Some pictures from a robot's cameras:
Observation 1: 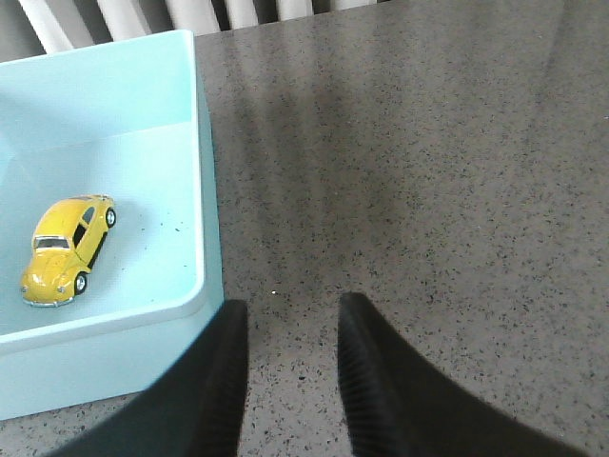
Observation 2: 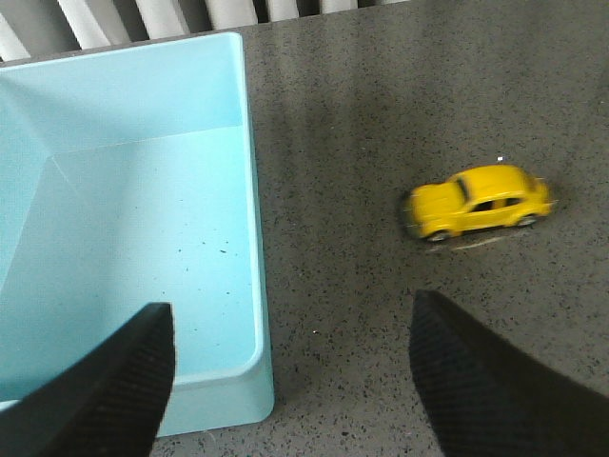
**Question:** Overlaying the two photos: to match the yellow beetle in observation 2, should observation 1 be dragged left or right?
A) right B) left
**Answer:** A) right

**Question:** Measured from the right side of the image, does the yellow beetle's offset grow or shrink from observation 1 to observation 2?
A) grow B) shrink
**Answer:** B) shrink

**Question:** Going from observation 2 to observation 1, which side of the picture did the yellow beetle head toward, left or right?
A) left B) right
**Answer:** A) left

